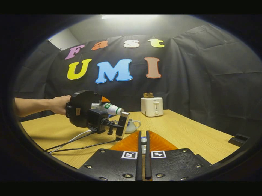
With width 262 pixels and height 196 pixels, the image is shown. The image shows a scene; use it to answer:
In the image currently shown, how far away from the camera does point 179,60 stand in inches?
27.14

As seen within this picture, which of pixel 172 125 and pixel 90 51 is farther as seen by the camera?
pixel 90 51

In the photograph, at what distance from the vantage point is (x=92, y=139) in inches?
10.11

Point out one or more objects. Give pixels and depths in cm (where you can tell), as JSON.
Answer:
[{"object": "white toaster", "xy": [151, 106], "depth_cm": 55.8}, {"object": "small knob", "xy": [143, 140]}, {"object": "table", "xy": [186, 133], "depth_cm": 24.1}, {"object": "bottle", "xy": [107, 108]}, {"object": "teapot", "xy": [131, 125], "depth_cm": 32.2}]

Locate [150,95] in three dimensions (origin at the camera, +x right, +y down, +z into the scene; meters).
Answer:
(0.149, -0.024, 0.644)

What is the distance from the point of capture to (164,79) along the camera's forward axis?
0.769 meters

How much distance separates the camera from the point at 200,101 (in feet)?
1.859

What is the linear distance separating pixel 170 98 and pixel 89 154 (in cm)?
82.2

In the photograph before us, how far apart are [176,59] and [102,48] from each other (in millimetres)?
885

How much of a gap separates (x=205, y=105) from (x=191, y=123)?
1.437ft

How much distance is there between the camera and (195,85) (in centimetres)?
60.1

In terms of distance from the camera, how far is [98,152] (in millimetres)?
63

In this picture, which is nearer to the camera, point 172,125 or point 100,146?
point 100,146

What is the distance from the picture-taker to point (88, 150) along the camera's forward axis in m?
0.174

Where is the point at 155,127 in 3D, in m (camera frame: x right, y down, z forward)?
(0.113, 0.160, 0.357)

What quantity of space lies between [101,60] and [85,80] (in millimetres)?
308

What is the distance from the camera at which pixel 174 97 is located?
2.420 ft

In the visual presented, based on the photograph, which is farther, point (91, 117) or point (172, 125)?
point (172, 125)
